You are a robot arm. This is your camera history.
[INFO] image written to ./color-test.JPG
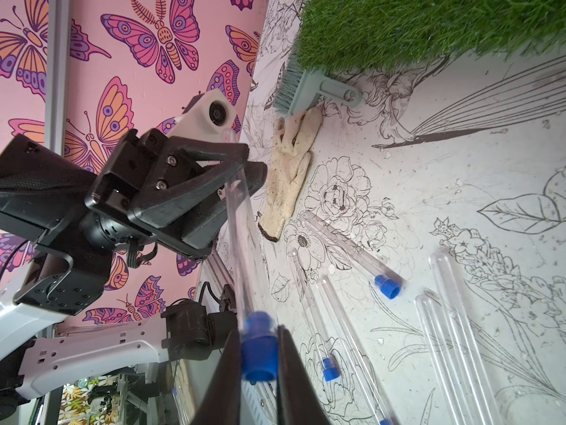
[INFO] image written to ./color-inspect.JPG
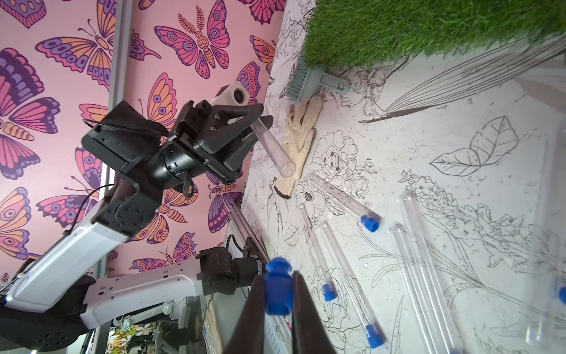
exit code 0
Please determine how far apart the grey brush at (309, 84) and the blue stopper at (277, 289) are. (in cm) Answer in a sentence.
The estimated distance from the blue stopper at (277, 289) to the grey brush at (309, 84) is 40.5 cm.
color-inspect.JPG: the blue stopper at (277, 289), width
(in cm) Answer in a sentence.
Edge to edge, the blue stopper at (277, 289) spans 1.2 cm.
